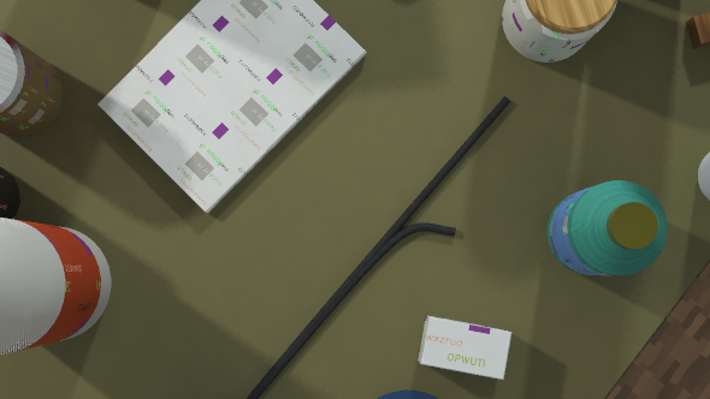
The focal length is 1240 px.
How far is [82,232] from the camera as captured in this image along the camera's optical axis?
95.0 cm

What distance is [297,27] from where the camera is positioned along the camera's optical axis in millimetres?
947

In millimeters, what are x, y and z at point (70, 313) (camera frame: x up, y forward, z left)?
(-76, 825, 191)

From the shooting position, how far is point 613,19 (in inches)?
37.84

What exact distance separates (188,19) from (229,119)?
8.4cm

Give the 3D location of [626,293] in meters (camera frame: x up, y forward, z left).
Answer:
(-0.071, 0.949, -0.204)

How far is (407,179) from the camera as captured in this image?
3.128ft

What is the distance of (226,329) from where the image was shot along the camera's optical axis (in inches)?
37.24

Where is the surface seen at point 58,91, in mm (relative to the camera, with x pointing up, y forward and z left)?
(82, 936, 226)

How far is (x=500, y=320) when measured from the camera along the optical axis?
94.7 centimetres

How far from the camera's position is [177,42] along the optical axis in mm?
946

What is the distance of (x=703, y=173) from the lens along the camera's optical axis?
0.93 metres

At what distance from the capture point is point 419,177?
0.95 metres
